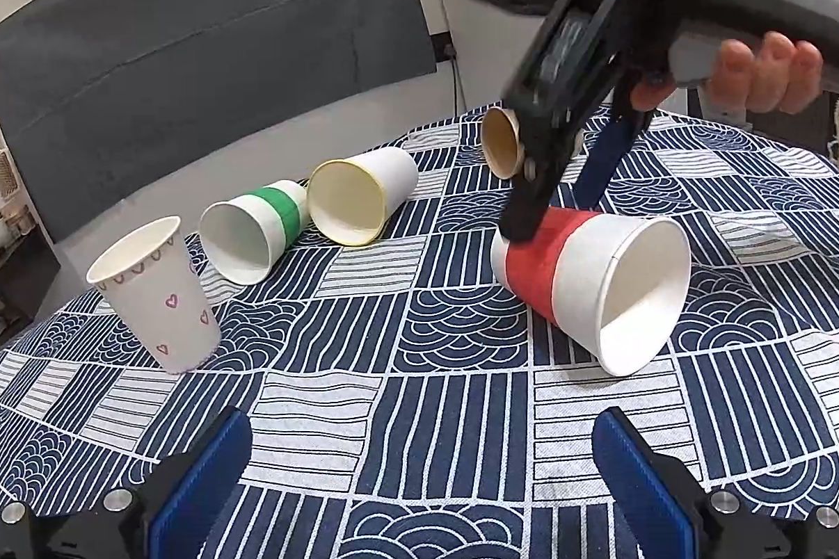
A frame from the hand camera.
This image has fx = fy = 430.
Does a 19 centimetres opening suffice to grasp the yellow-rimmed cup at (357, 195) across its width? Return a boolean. true
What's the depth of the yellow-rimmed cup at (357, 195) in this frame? 33.3 centimetres
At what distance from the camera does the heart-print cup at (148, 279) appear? 21.4 centimetres
